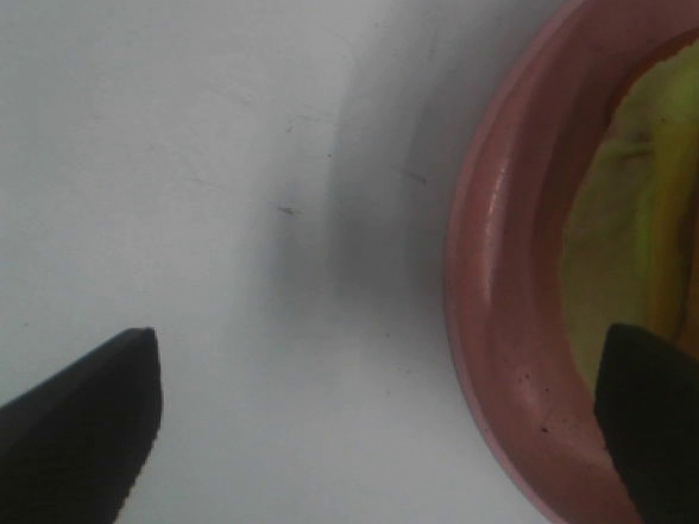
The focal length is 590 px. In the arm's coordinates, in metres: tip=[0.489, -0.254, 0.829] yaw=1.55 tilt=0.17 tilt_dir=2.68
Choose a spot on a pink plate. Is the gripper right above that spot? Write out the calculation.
Pink plate: at (529, 399)
Spot straight below the gripper: (358, 262)
Error right in the picture ≈ 0.054 m
Error up in the picture ≈ -0.042 m
Picture right, in the arm's axes = (cos(yaw), sin(yaw)) = (cos(1.55), sin(1.55)) = (0.021, 1.000)
Picture up, in the arm's axes = (-sin(yaw), cos(yaw)) = (-1.000, 0.021)
Move = error right × picture right + error up × picture up = 0.054 × (0.021, 1.000) + (-0.042) × (-1.000, 0.021) = (0.043, 0.053) m
New position = tip + move = (0.489, -0.254) + (0.043, 0.053) = (0.532, -0.201) m
Distance to move = √(0.043² + 0.053²) = 0.068 m
Lined up (within 0.02 m)? 0.068 ≥ 0.02, so no
